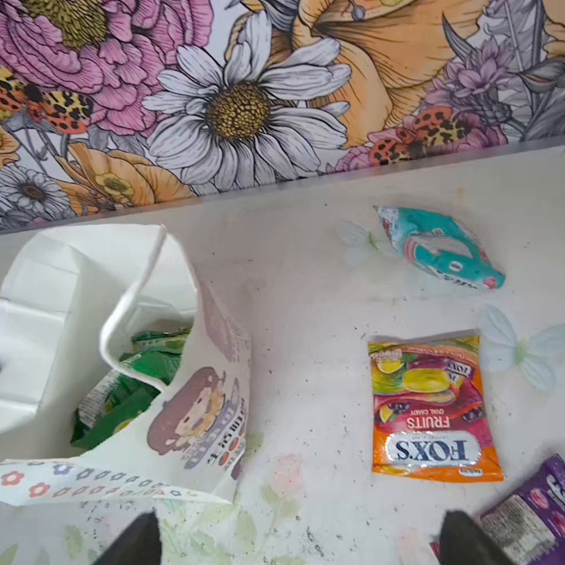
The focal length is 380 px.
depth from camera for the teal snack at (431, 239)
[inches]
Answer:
about 18.1 in
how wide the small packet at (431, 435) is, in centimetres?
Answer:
about 12.0 cm
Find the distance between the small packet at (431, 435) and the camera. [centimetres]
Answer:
about 42.0 cm
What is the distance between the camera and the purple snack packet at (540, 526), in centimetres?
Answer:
about 36.1 cm
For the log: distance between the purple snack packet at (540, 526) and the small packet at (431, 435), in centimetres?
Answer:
about 12.0 cm
